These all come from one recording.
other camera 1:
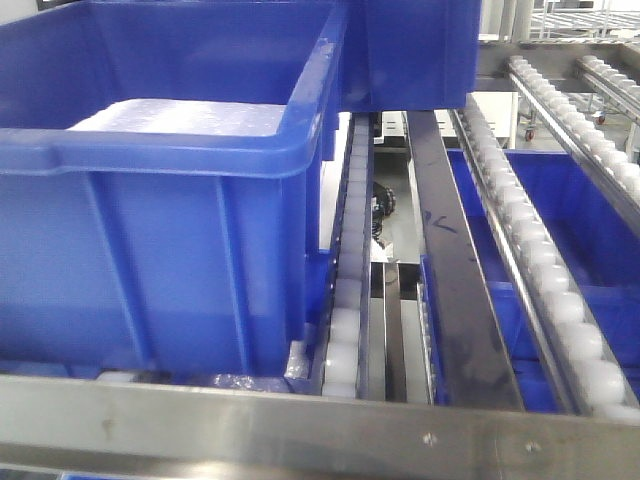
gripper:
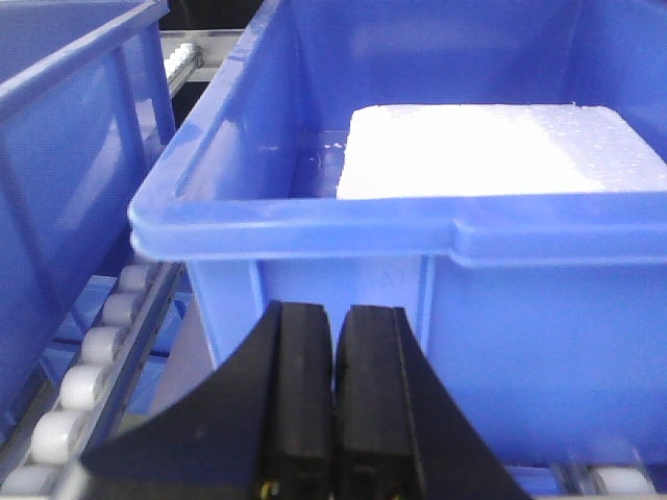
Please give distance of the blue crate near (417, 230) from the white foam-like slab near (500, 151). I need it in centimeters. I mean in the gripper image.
27.7cm
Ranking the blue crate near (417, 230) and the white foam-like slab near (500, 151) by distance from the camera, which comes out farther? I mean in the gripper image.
the white foam-like slab
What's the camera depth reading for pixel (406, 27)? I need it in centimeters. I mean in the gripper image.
57.0cm
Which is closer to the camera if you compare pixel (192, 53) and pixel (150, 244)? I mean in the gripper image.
pixel (150, 244)
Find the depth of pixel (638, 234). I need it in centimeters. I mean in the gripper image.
16.6cm
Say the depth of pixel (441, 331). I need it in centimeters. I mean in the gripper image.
21.6cm
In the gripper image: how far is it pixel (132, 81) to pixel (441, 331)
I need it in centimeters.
37.8cm
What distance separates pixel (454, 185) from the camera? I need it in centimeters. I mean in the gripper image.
37.7cm
